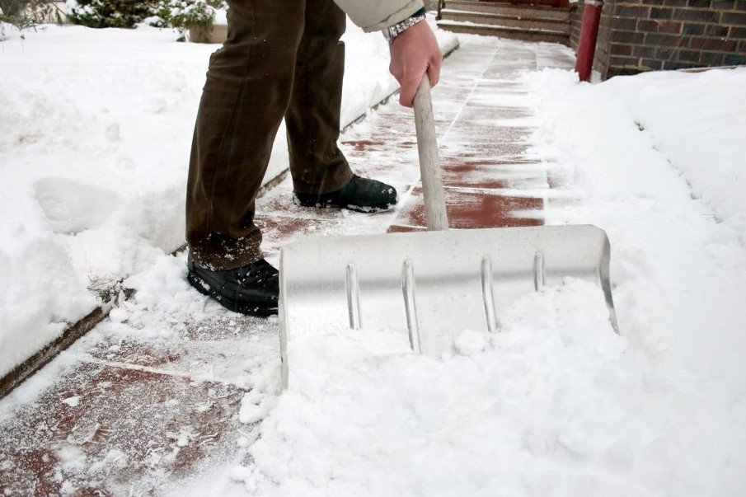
<question>I'd like to know the width of the snow shovel at [430, 271]. Answer in m. Just the number.</question>
<answer>0.54</answer>
<question>Find which of the wooden shovel handle at [429, 158] and the black boot at [354, 196] lies farther from the camera.</question>
<answer>black boot</answer>
<question>Confirm or deny: the wooden shovel handle at [429, 158] is wider than 0.014 m.</question>
<answer>Yes.</answer>
<question>Give me the direct distance from the snow shovel at [430, 271] to the black boot at [354, 196]. Answer in m. Just the number.</question>
<answer>0.70</answer>
